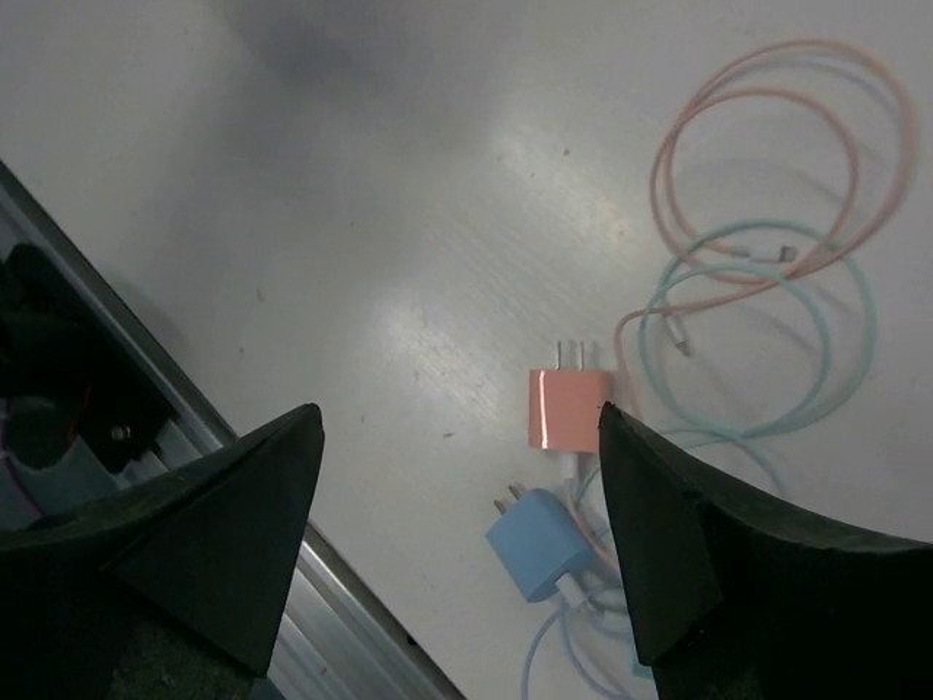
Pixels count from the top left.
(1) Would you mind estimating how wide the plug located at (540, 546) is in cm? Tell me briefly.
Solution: The width of the plug located at (540, 546) is 4.4 centimeters.
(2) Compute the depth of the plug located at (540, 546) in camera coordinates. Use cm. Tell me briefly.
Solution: The camera is separated from the plug located at (540, 546) by 29.7 centimeters.
